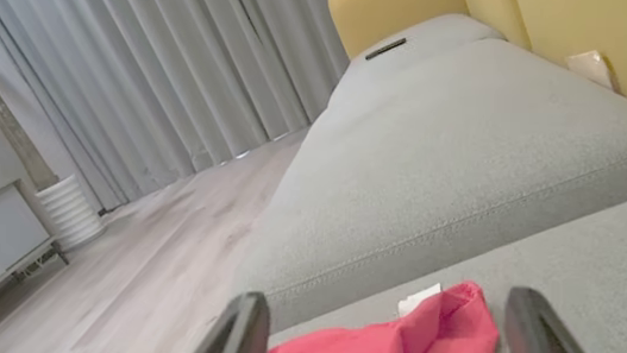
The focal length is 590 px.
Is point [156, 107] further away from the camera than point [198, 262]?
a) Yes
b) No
a)
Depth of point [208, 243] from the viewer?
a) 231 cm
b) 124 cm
a)
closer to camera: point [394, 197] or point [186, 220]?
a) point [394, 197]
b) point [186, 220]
a)
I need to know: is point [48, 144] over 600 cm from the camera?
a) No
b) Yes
a)
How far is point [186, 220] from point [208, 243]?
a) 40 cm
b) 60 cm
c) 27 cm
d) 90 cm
b)
